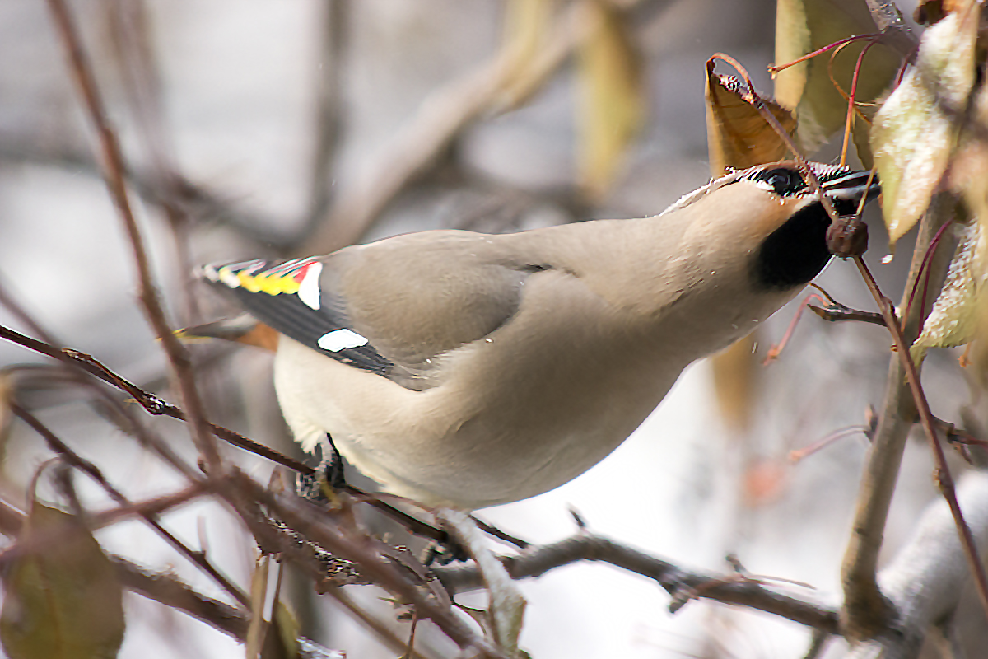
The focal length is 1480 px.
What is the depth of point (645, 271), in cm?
36.9
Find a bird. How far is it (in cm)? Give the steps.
Location: (528, 329)
Opposite edges: (281, 403), (873, 196)
Size in pixels = √((873 - 281)² + (403 - 196)²) = 627 px
Actual size ≈ 16.0 cm
Depth = focal length × actual size / size in pixels = 1480 × 16.0 / 627 = 37.8 cm
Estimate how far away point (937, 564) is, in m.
0.40
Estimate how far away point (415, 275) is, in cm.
40.4
